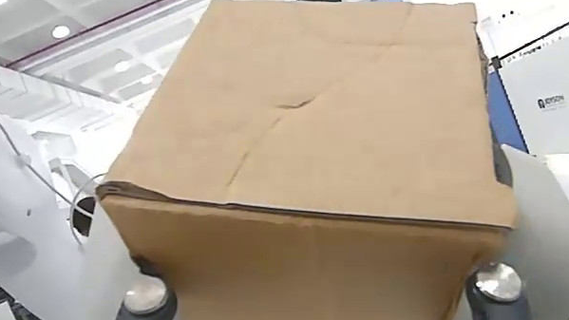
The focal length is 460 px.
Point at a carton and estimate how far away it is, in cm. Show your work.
Location: (314, 185)
Opposite edges: (105, 181), (514, 193)
Span in pixels = √((514 − 105)² + (193 − 181)²) = 409 px
True span ≈ 7.7 cm
Depth = focal length × true span ÷ span in pixels = 460 × 7.7 ÷ 409 = 8.7 cm
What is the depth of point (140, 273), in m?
0.095
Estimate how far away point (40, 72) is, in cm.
520.9
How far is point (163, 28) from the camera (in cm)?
542.1
